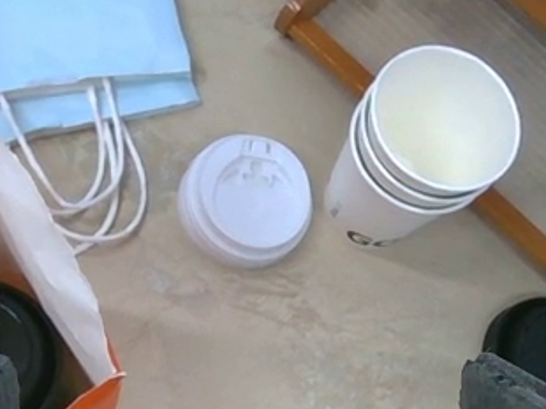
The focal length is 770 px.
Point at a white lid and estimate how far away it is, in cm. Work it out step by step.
Location: (250, 189)
Opposite edges: (222, 138), (281, 255)
Apparent size = sqrt((281 - 222)^2 + (255 - 138)^2) = 131 px
True size: about 8.6 cm
Distance = focal length * true size / apparent size = 770 * 8.6 / 131 = 50.5 cm
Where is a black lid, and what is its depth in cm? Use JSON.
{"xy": [541, 339], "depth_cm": 52.3}
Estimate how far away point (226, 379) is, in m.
0.504
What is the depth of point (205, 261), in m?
0.523
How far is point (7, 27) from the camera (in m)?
0.521
